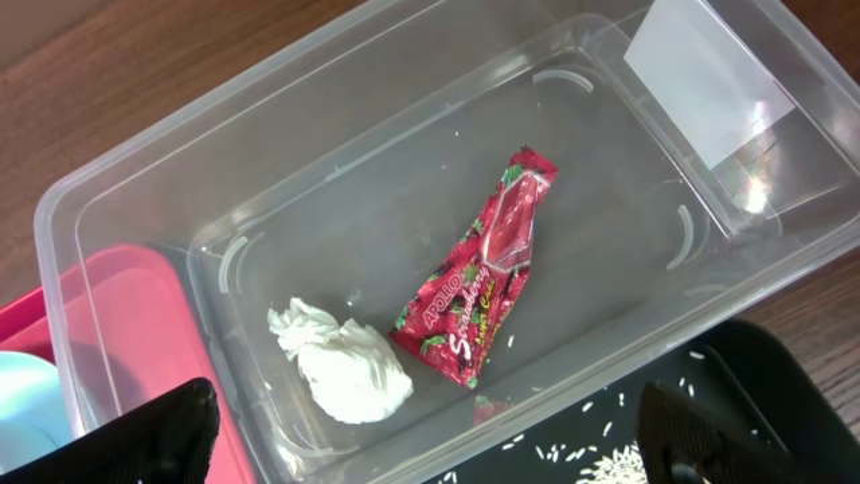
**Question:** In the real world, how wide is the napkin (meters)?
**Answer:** about 0.044 m

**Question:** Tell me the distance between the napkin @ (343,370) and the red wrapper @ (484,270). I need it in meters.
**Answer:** about 0.092 m

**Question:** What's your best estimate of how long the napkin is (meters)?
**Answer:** about 0.075 m

